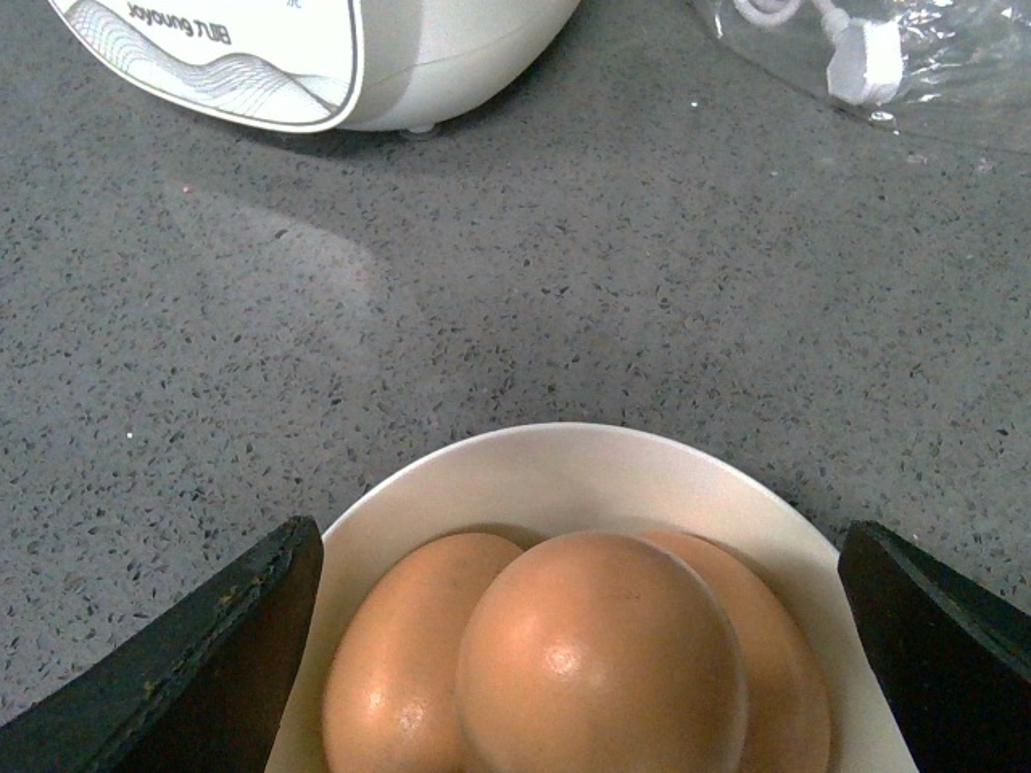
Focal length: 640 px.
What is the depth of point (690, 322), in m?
0.217
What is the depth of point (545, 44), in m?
0.276
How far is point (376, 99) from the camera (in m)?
0.226
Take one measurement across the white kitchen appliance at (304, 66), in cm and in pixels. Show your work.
Actual size ≈ 16.8 cm
Edge pixels: (108, 66), (527, 66)
Size in the image = 527 − 108 = 419 px
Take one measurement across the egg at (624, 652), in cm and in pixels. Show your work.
Actual size ≈ 3.8 cm
Edge pixels: (459, 652), (738, 652)
Size in the image = 738 − 459 = 279 px
